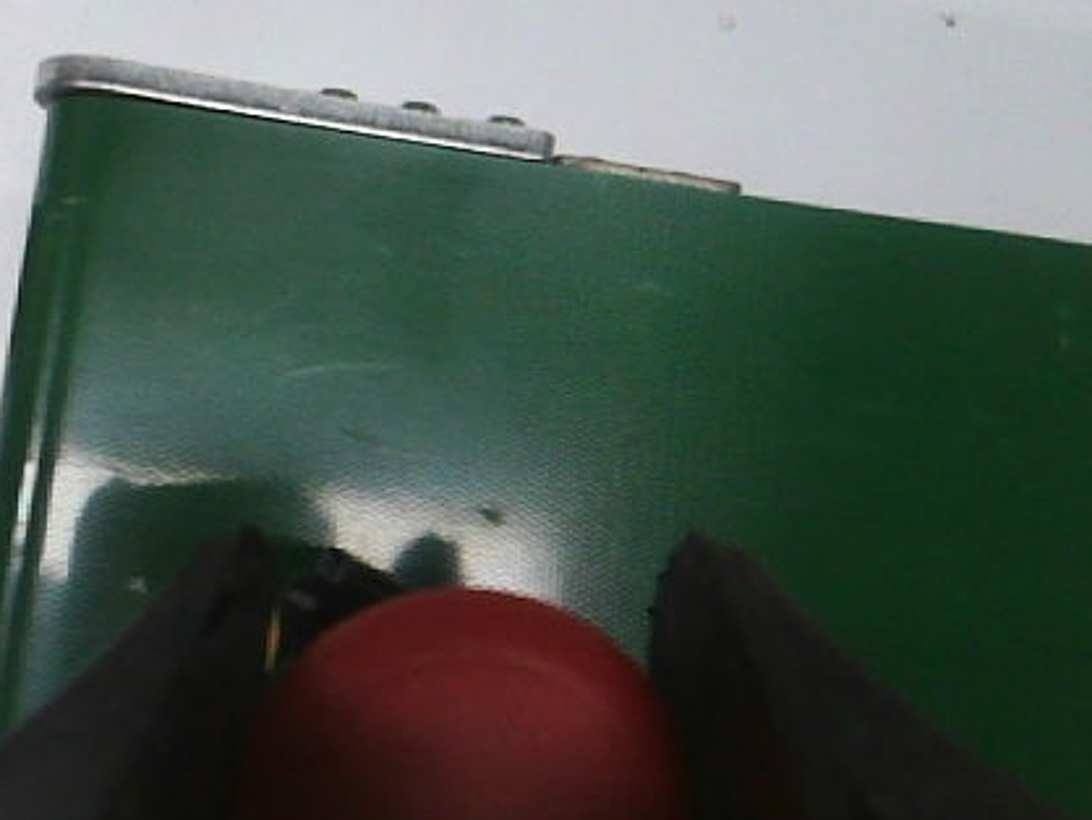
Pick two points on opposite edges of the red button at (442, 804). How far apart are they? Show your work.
Real size ≈ 3.8 cm
Opposite edges: (233, 804), (685, 804)
Apparent size = 685 - 233 = 452 px
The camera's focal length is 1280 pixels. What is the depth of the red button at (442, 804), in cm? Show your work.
Depth = focal length × real size / apparent size = 1280 × 3.8 / 452 = 10.8 cm
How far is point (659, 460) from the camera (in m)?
0.202
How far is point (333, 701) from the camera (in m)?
0.110
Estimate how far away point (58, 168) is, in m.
0.195
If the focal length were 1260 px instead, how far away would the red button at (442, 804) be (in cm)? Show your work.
Depth = focal length × real size / apparent size = 1260 × 3.8 / 452 = 10.6 cm
